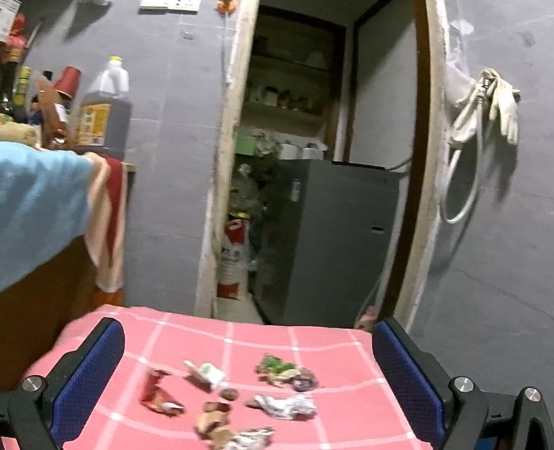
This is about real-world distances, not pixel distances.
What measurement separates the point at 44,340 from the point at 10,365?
10.3 centimetres

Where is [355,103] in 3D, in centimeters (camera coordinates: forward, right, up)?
(188.1, 56.2, 84.4)

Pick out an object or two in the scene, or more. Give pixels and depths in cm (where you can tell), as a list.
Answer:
- open doorway [321,153]
- red wrapper [156,393]: 25.2 cm
- green wrapper [275,367]: 34.7 cm
- grey cabinet [335,244]: 126.6 cm
- crumpled white paper [289,407]: 28.1 cm

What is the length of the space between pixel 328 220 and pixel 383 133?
70.5cm

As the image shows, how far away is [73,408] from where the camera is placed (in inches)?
2.20

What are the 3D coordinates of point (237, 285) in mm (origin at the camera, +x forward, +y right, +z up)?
(1737, -237, -366)

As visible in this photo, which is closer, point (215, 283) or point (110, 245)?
point (110, 245)

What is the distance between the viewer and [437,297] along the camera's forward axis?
981mm

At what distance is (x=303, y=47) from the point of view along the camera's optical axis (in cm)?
197.5

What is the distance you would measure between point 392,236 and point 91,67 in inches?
54.43

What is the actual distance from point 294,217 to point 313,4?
1.718m

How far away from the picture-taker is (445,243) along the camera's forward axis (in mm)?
951

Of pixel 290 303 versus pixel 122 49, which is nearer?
pixel 122 49

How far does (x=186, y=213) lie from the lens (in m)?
0.747

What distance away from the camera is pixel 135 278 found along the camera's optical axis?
0.737 m

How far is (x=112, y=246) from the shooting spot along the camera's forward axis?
54.5cm

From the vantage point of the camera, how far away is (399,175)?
1342mm

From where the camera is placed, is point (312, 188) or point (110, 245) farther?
point (312, 188)
